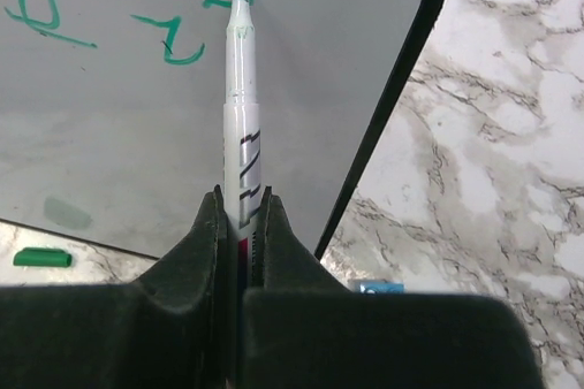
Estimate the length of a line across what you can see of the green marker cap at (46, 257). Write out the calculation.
Real span ≈ 4.6 cm
Opposite edges: (14, 256), (72, 258)
Span in pixels = √((72 - 14)² + (258 - 256)²) = 58 px
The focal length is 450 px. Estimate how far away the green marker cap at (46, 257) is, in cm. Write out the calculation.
Depth = focal length × real span / span in pixels = 450 × 4.6 / 58 = 35.7 cm
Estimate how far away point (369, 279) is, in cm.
34.9
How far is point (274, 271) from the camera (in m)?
0.084
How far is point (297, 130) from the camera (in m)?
0.179
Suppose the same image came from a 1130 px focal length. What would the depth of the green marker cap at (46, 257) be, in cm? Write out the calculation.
Depth = focal length × real span / span in pixels = 1130 × 4.6 / 58 = 89.6 cm
